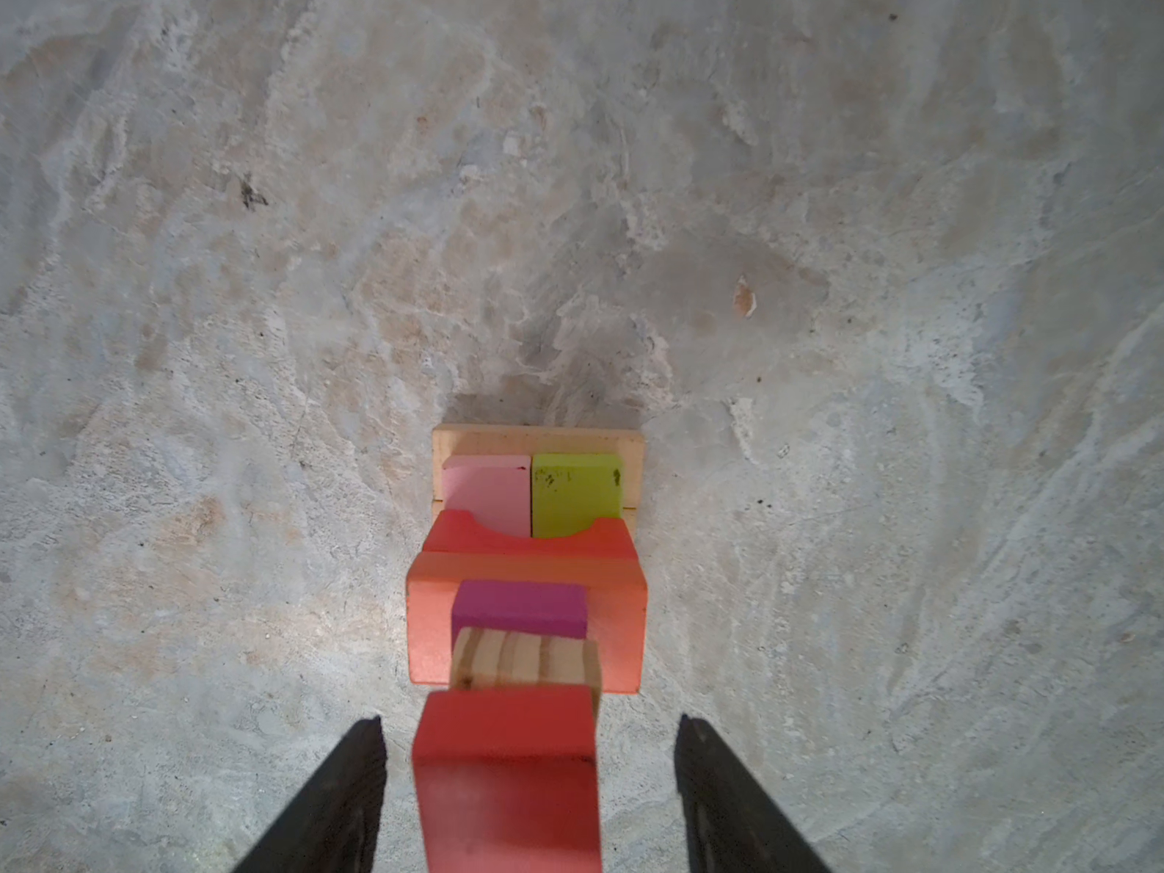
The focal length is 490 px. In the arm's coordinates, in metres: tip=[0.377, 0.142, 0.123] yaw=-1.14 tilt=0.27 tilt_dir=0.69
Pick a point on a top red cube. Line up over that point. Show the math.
Top red cube: at (508, 778)
Where the gripper would land: (522, 750)
Error right in the picture ≈ -0.002 m
Error up in the picture ≈ 0.006 m (measured in the arm's xy plane; from this camera angle, the point appears below the landing spot)
Picture right, in the arm's axes = (cos(yaw), sin(yaw)) = (cos(-1.14), sin(-1.14)) = (0.418, -0.909)
Picture up, in the arm's axes = (-sin(yaw), cos(yaw)) = (0.909, 0.418)
Move = error right * picture right + error up * picture up = -0.002 * (0.418, -0.909) + 0.006 * (0.909, 0.418) = (0.005, 0.004) m
New position = tip + move = (0.377, 0.142) + (0.005, 0.004) = (0.382, 0.146) m
Length of the move = sqrt(0.005^2 + 0.004^2) = 0.006 m
Lined up before moving (within 0.02 m)? 0.006 < 0.02, so yes
